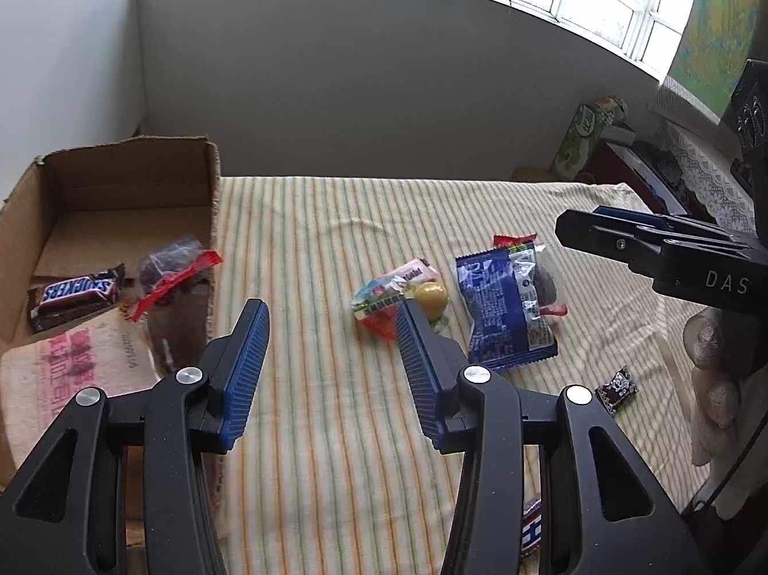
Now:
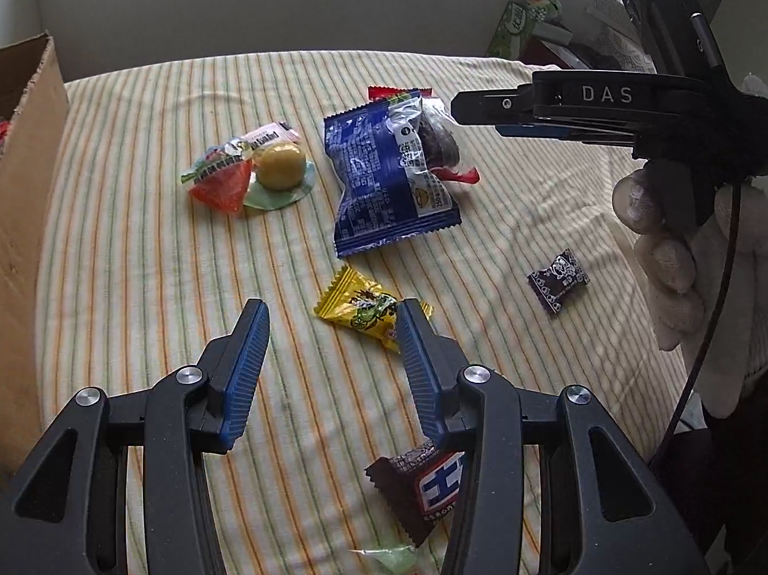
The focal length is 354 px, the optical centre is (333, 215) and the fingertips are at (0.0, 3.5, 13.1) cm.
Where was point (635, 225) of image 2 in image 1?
[697, 361]
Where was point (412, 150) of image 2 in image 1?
[529, 300]
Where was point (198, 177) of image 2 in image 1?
[368, 309]
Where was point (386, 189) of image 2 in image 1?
[510, 329]
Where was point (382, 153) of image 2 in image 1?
[508, 300]
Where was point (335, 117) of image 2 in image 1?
[464, 258]
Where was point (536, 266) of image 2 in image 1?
[601, 382]
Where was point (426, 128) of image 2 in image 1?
[537, 276]
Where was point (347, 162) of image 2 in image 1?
[480, 304]
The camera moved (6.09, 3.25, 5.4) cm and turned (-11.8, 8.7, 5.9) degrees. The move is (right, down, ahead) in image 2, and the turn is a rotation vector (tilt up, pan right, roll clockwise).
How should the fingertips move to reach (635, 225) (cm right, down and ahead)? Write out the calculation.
Same point in image 1: (697, 361)
Lens distortion: too large to triangulate
Depth by eye: about 13.7 cm
Right of the camera: about 16.1 cm
Down from the camera: about 0.5 cm
Offset = (right, down, depth) - fingertips = (16.1, 0.5, 13.7) - (0.0, 3.5, 13.1) = (16.1, -3.0, 0.6) cm
Between the fingers? no
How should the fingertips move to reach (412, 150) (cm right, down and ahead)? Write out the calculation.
Same point in image 1: (529, 300)
Lens distortion: too large to triangulate
Depth by eye: about 17.4 cm
Right of the camera: about 4.0 cm
Down from the camera: about -3.3 cm
Offset = (right, down, depth) - fingertips = (4.0, -3.3, 17.4) - (0.0, 3.5, 13.1) = (4.0, -6.8, 4.3) cm
Between the fingers? no
